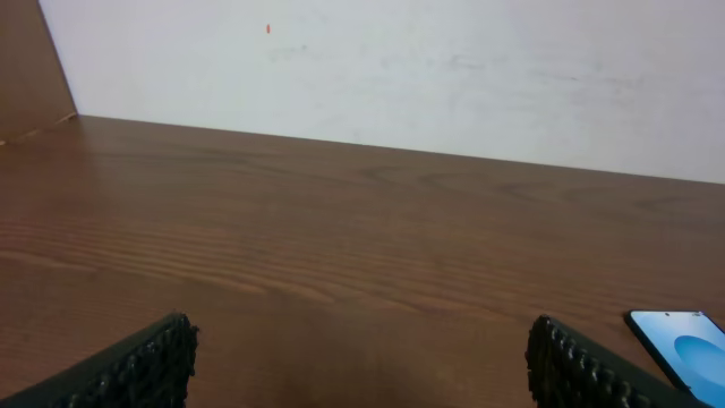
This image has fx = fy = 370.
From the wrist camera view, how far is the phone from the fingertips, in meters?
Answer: 0.352
